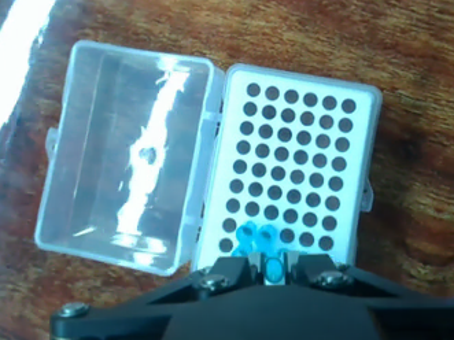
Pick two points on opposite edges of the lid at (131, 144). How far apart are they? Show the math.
True span ≈ 13.4 cm
Edge pixels: (109, 262), (149, 52)
Span in the image = √((149 − 109)² + (262 − 52)²) = 214 px
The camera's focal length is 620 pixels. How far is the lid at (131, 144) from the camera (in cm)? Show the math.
Depth = focal length × true span ÷ span in the image = 620 × 13.4 ÷ 214 = 38.8 cm
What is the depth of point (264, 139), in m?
0.334
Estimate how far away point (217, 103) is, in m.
0.367
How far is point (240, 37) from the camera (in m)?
0.396
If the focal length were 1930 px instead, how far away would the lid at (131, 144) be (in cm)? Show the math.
Depth = focal length × true span ÷ span in the image = 1930 × 13.4 ÷ 214 = 120.9 cm
